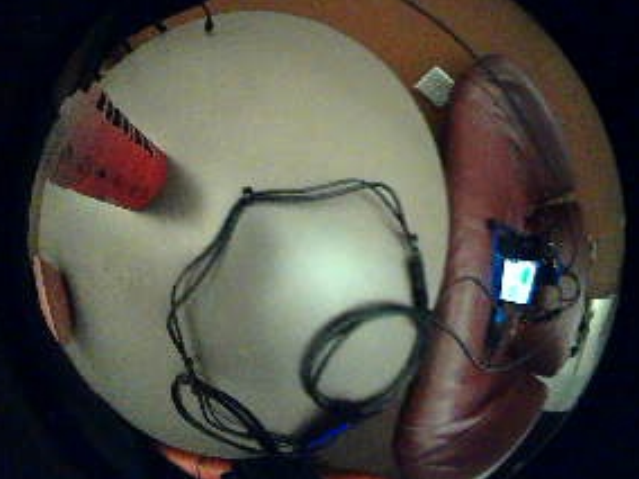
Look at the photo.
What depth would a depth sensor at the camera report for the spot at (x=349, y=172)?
190 millimetres
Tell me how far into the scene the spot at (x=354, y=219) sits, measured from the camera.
194 millimetres
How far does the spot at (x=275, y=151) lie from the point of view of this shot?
167 millimetres
